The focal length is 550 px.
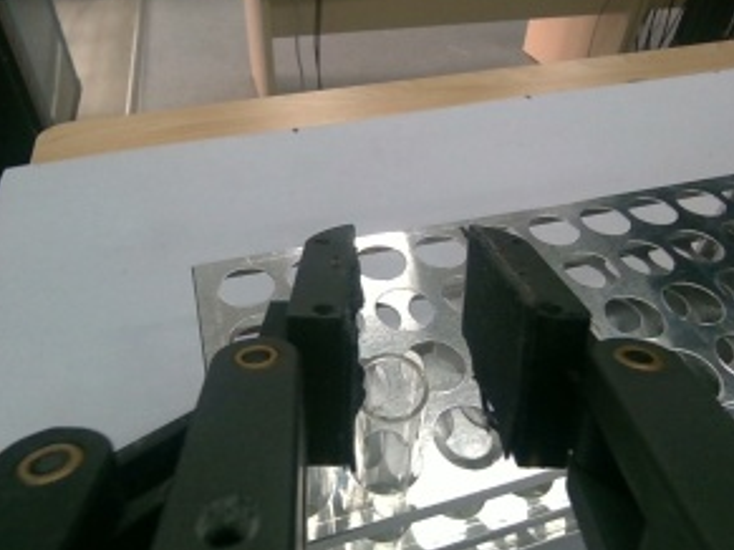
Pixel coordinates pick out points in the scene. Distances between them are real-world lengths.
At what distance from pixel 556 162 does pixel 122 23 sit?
2.731 meters

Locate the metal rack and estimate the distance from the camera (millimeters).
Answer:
[629,291], 186 millimeters

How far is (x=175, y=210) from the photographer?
1.098ft

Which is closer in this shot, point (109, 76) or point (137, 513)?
point (137, 513)

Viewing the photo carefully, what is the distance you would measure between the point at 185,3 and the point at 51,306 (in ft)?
9.670

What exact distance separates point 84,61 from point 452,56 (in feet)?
4.874

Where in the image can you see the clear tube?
(389,437)

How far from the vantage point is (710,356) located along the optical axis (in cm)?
16.7

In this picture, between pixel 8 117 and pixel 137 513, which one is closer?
pixel 137 513

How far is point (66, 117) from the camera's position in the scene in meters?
1.577

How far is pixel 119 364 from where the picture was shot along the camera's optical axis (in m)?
0.250

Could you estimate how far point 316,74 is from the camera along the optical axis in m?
1.566

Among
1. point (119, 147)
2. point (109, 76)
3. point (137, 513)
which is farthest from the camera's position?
point (109, 76)

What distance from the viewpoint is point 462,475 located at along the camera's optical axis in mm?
138

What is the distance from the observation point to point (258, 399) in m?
0.066

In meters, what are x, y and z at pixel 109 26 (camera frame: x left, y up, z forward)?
(1.203, 1.163, 2.501)

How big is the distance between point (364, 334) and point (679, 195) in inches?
6.09

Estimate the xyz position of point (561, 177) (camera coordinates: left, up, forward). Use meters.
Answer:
(-0.131, 0.065, 0.370)

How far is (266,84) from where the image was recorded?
1614 millimetres
